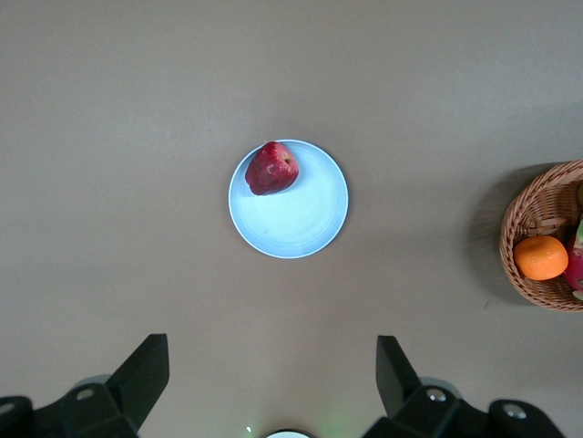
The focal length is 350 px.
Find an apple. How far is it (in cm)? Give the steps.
Location: (274, 169)
Endpoints: (251, 190), (290, 152)
Apparent size = √((290 − 251)² + (190 − 152)²) = 54 px
Actual size ≈ 8.4 cm
Distance from the camera = focal length × actual size / apparent size = 350 × 8.4 / 54 = 54.4 cm
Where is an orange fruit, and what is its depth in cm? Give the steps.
Location: (541, 259)
Endpoints: (540, 235), (540, 279)
Apparent size = 279 − 235 = 44 px
Actual size ≈ 6.9 cm
Distance from the camera = focal length × actual size / apparent size = 350 × 6.9 / 44 = 54.9 cm
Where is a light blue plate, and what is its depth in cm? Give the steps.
Location: (288, 224)
Endpoints: (229, 198), (347, 198)
Apparent size = 347 − 229 = 118 px
Actual size ≈ 19.8 cm
Distance from the camera = focal length × actual size / apparent size = 350 × 19.8 / 118 = 58.7 cm
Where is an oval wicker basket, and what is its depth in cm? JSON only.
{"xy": [547, 209], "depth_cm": 57.3}
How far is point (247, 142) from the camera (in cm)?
59.2
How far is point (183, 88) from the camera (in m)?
0.579
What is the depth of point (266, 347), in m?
0.664
